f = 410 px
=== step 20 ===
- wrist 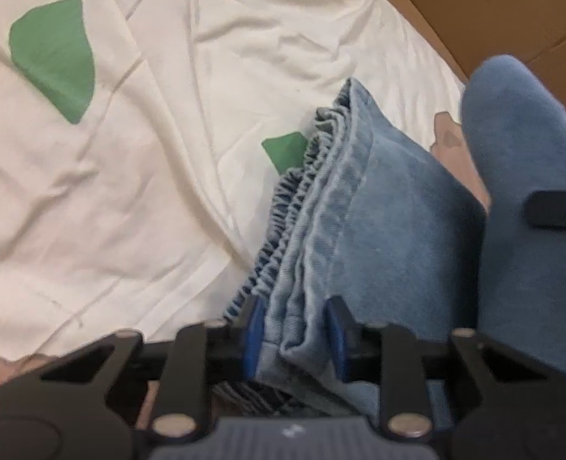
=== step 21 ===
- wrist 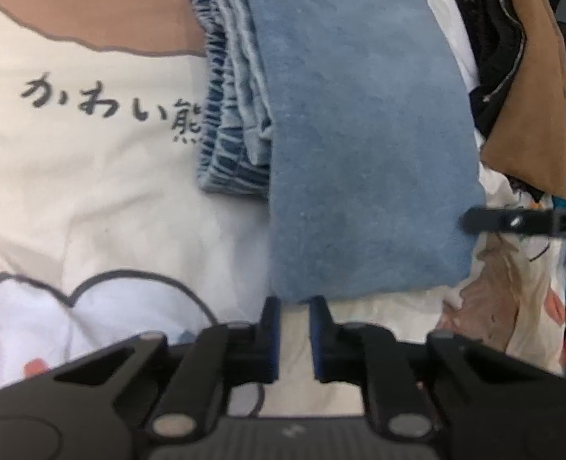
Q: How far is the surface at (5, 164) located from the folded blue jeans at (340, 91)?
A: Roughly 162 mm.
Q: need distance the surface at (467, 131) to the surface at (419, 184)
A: It's about 95 mm.
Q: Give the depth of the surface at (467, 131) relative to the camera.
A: It's about 293 mm away.
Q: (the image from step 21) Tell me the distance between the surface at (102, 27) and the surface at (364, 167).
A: roughly 155 mm
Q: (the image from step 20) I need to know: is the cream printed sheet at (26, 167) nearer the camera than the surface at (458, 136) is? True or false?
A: true
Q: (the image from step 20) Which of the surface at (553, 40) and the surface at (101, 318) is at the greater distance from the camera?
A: I think the surface at (553, 40).
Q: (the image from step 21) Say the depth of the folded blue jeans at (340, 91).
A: It's about 193 mm away.
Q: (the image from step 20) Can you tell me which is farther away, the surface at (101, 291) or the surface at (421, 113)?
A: I think the surface at (421, 113).
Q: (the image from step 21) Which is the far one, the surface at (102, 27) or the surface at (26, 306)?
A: The surface at (102, 27), I'd say.
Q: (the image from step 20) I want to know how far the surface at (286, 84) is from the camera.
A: It's 268 mm away.
